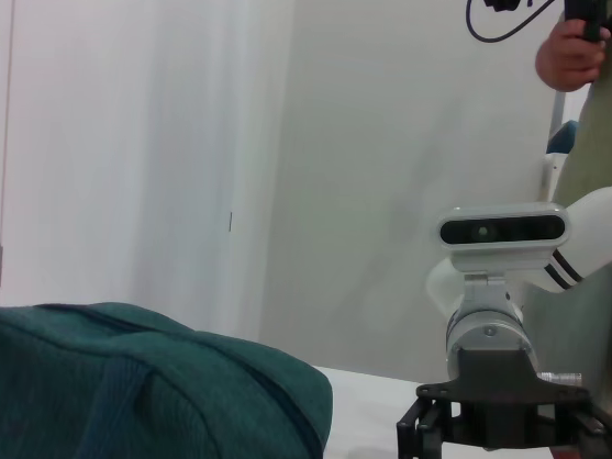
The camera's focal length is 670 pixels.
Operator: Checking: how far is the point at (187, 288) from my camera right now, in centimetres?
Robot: The estimated depth of the point at (187, 288) from the camera is 119 cm.
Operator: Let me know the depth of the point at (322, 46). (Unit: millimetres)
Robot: In camera coordinates, the point at (322, 46) has a depth of 1708 mm.
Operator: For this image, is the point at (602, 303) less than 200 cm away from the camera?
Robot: yes
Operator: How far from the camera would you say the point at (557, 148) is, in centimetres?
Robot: From where the picture was taken, the point at (557, 148) is about 172 cm away.
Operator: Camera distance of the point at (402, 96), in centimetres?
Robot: Measured from the camera, the point at (402, 96) is 171 cm away.
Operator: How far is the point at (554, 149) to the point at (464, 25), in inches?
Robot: From the point at (554, 149) to the point at (464, 25) it is 15 in.
